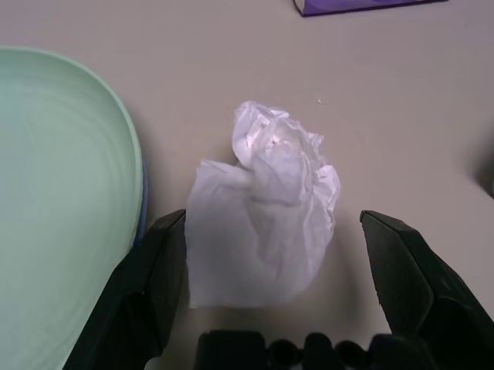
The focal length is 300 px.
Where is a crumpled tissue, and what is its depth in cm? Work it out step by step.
Location: (265, 208)
Edges: (247, 307), (276, 109)
Apparent size = sqrt((276 - 247)^2 + (307 - 109)^2) = 200 px
True size: about 7.6 cm
Depth = focal length * true size / apparent size = 300 * 7.6 / 200 = 11.4 cm
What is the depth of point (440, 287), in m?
0.07
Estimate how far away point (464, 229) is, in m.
0.15
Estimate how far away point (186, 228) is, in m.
0.11
